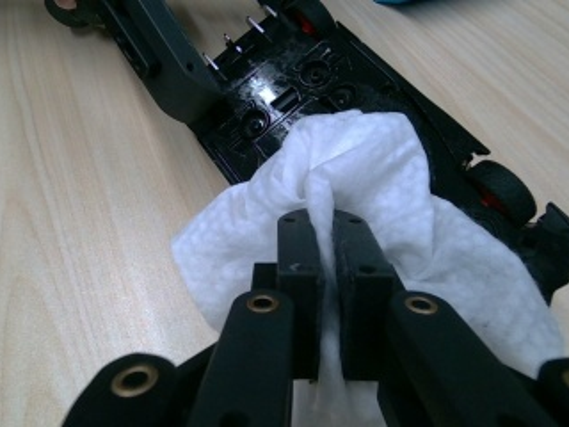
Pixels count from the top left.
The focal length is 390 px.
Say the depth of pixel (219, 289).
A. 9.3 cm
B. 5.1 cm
A. 9.3 cm
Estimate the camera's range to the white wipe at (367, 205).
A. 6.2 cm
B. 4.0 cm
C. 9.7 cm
C. 9.7 cm
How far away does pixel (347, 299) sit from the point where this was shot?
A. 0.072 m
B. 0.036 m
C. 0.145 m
A. 0.072 m
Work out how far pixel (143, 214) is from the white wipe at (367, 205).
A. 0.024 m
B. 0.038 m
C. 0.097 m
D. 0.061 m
C. 0.097 m
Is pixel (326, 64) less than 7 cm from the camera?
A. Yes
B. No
B. No
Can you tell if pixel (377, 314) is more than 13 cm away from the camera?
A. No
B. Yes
A. No
